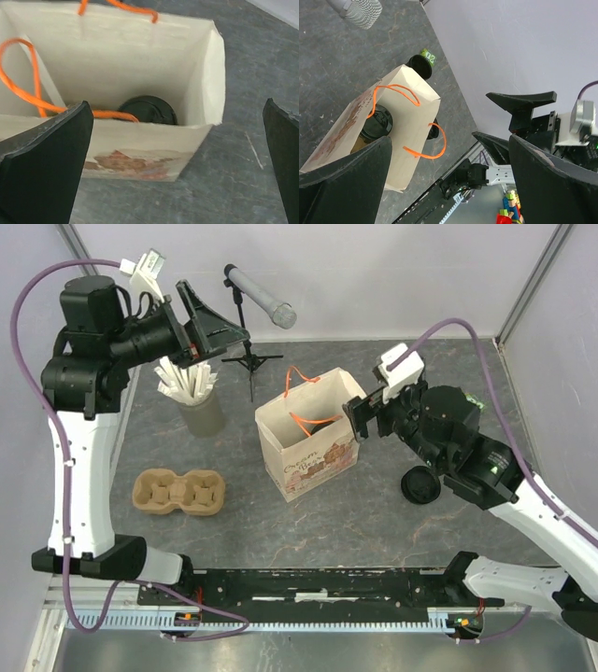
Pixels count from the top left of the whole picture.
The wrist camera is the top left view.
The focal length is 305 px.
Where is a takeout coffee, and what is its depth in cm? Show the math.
Pixel: (148, 110)
Opposite edges: (120, 106), (174, 111)
Size in the image = √((174 - 120)² + (111 - 106)²) = 54 px
Actual size ≈ 7.7 cm
Depth = focal length × actual size / size in the image = 305 × 7.7 / 54 = 43.5 cm
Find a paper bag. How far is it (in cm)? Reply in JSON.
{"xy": [115, 55], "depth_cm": 36.3}
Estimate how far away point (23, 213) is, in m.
0.085
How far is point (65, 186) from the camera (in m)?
0.115
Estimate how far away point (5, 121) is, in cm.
24.4
